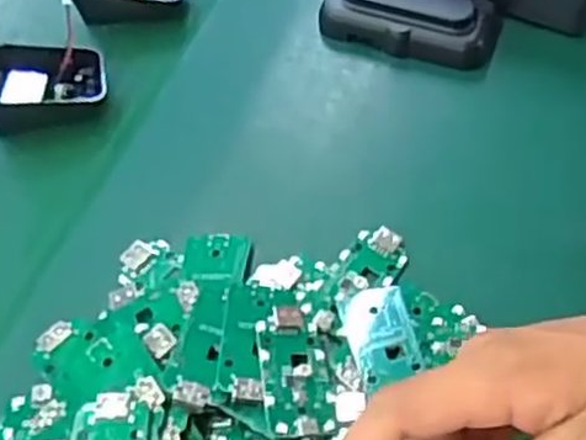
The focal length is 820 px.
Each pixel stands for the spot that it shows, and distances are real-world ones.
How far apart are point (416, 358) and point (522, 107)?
0.180 meters

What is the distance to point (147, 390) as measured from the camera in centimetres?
37.5

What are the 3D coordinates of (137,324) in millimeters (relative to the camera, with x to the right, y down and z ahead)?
(-69, 47, 408)

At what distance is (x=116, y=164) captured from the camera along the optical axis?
49.7 cm

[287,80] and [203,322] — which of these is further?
[287,80]

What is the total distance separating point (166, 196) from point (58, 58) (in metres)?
0.104

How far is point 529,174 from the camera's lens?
0.462 meters

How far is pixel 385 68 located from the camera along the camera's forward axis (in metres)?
0.497

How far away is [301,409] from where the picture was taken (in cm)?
36.8

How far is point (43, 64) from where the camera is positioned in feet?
1.659

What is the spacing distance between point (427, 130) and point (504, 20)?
0.092 metres

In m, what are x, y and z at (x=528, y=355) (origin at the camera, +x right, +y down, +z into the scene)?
(0.081, 0.047, 0.275)

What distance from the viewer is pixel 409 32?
485 mm

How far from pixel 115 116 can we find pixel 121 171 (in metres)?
0.035

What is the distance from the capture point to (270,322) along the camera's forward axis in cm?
39.4

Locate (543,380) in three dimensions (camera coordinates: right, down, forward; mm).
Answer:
(84, 54, 267)

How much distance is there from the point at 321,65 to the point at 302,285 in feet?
0.502

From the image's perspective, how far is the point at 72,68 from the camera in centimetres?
50.2

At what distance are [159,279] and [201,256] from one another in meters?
0.022
